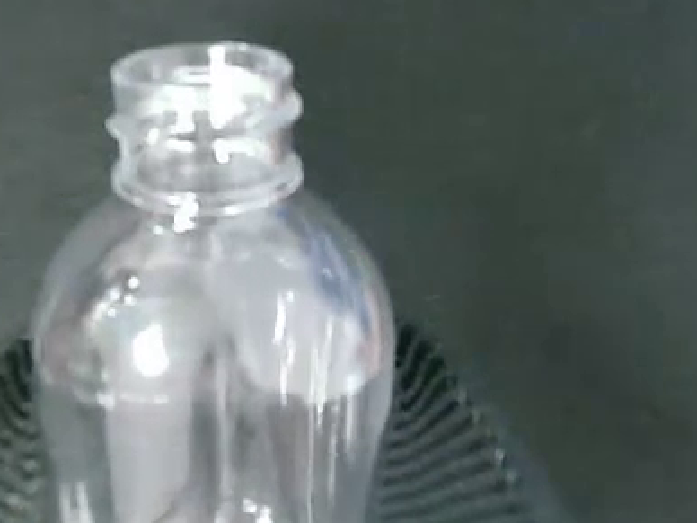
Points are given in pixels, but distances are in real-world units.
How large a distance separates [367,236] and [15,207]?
0.242 feet

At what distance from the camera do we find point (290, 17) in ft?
0.535

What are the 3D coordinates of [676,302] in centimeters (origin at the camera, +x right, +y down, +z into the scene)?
(7.0, 0.9, 18.7)

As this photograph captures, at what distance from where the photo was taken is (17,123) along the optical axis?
15.8cm

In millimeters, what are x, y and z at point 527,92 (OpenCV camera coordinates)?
(37, -35, 173)

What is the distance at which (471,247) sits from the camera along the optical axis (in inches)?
7.03

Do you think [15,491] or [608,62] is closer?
[15,491]

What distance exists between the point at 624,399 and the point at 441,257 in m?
0.052

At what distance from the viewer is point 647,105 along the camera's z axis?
177 millimetres

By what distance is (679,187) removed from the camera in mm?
182

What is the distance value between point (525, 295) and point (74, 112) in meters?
0.103

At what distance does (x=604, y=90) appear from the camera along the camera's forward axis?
17.6cm

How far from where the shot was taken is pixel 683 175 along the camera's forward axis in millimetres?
182

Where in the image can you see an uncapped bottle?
(209, 243)

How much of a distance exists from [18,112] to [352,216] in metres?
0.072

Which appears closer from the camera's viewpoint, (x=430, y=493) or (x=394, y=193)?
(x=430, y=493)

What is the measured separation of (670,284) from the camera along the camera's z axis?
0.186m
